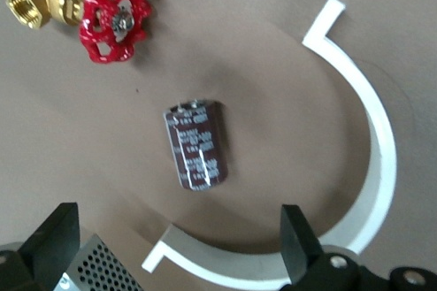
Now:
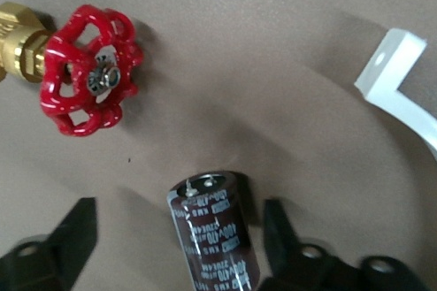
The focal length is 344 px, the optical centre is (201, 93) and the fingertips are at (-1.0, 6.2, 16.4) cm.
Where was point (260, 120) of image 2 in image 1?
[235, 62]
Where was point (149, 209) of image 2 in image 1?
[149, 127]
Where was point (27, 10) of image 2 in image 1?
out of view
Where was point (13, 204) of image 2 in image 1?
[46, 124]
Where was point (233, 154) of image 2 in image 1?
[214, 87]
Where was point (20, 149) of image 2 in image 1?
[54, 80]
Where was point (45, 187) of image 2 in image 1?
[72, 110]
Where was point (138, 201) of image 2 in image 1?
[141, 121]
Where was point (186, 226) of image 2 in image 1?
[175, 132]
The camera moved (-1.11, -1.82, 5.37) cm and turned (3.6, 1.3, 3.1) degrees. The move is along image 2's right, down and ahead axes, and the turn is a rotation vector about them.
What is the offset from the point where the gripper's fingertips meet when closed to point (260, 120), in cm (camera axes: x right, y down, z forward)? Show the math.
Same point in image 1: (235, 62)
Lens distortion: small
With the camera's turn undone = (235, 62) rotated by (-3.6, -1.3, -3.1) degrees = (226, 82)
Shift in y = 82 - 120 = -38 px
Pixels from centre = 82 - 93 = -11 px
Depth = (focal length * move down - pixels from centre * move ahead) / shift = (344 * (-1.82) - (-11) * 5.37) / (-38) = (-626.08 - (-59.07)) / (-38) = -567.01 / (-38) = 14.9 cm
Right of the camera = (x - centre x) * depth / focal length = (260 - 201) * 14.9 / 344 = 2.6 cm
Down from the camera = (y - centre y) * depth / focal length = (120 - 93) * 14.9 / 344 = 1.2 cm
Offset = (right, down, depth) - fingertips = (2.6, 1.2, 14.9) - (-1.0, 6.2, 16.4) = (3.6, -5.0, -1.5) cm
Between the fingers? no
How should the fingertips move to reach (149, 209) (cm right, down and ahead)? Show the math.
Same point in image 1: (149, 127)
Lens distortion: small
With the camera's turn undone = (149, 127) rotated by (-3.6, -1.3, -3.1) degrees = (143, 152)
Shift in y = 152 - 209 = -57 px
Pixels from centre = 152 - 93 = 59 px
Depth = (focal length * move down - pixels from centre * move ahead) / shift = (344 * (-1.82) - 59 * 5.37) / (-57) = (-626.08 - 316.83) / (-57) = -942.91 / (-57) = 16.5 cm
Right of the camera = (x - centre x) * depth / focal length = (149 - 201) * 16.5 / 344 = -2.5 cm
Down from the camera = (y - centre y) * depth / focal length = (209 - 93) * 16.5 / 344 = 5.6 cm
Offset = (right, down, depth) - fingertips = (-2.5, 5.6, 16.5) - (-1.0, 6.2, 16.4) = (-1.5, -0.6, 0.1) cm
Between the fingers? yes
